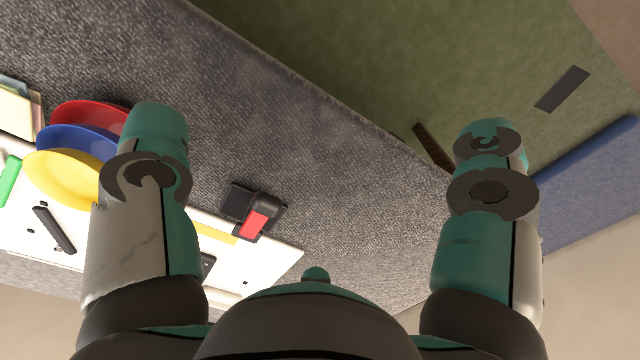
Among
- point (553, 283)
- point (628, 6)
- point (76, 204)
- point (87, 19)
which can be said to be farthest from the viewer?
point (553, 283)

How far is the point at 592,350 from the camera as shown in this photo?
1283mm

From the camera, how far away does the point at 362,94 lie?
1.05 metres

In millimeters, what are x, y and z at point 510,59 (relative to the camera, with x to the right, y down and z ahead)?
(799, -505, 947)

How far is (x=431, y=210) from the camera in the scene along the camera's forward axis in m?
0.51

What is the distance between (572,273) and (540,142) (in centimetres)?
100.5

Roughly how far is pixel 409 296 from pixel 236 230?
64.8 centimetres

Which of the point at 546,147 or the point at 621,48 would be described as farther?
the point at 546,147

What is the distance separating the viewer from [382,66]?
0.98 m

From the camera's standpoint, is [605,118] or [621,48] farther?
[605,118]

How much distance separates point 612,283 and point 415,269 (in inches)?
64.03

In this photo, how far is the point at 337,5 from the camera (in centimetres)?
85.4

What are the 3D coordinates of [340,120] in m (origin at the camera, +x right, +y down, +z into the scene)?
(0.035, -0.101, 0.385)

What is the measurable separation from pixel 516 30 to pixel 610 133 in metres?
0.74

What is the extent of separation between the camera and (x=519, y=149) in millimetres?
76

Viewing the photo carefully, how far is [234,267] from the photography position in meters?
0.65

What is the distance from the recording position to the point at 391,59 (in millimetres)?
960

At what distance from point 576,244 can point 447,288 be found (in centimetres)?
228.5

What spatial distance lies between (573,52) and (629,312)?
1440mm

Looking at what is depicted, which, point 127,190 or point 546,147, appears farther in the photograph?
point 546,147

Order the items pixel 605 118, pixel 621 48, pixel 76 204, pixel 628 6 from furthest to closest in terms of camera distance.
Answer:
pixel 605 118 > pixel 621 48 > pixel 628 6 > pixel 76 204

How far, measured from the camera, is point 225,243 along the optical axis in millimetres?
579

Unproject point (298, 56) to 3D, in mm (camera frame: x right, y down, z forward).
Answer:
(-92, -526, 963)
